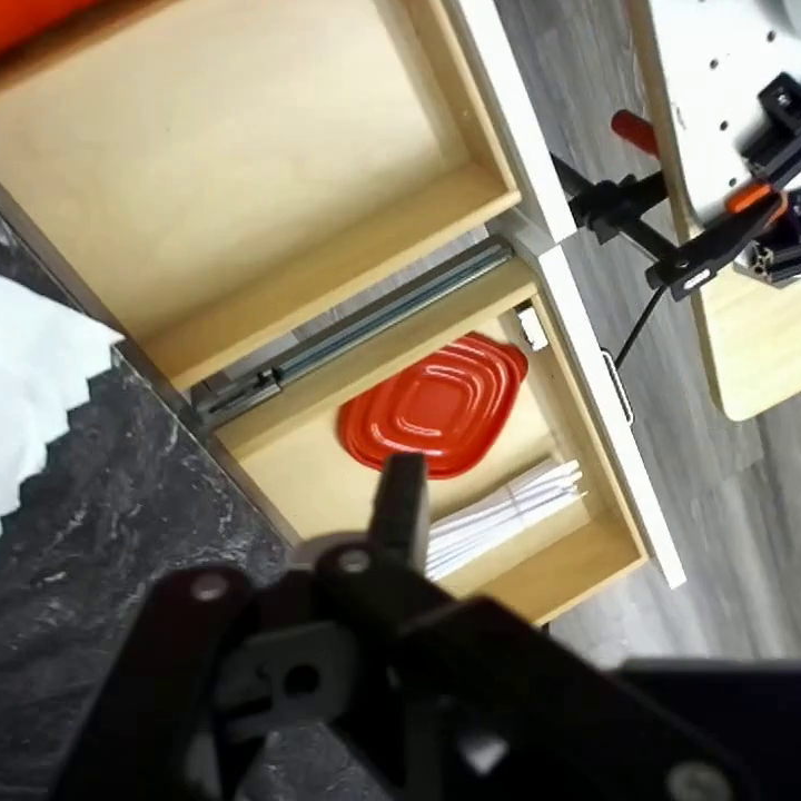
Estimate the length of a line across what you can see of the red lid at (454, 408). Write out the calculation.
Physical size: about 17.9 cm
Opposite edges: (361, 462), (527, 367)
Apparent size = sqrt((527 - 361)^2 + (462 - 367)^2) = 191 px
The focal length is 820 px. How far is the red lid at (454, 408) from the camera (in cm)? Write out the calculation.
Depth = focal length * physical size / apparent size = 820 * 17.9 / 191 = 76.8 cm
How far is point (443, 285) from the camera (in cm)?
68.6
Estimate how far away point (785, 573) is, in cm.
242.6
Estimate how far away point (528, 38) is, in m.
1.331
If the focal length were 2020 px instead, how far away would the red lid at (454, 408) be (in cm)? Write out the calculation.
Depth = focal length * physical size / apparent size = 2020 * 17.9 / 191 = 189.3 cm
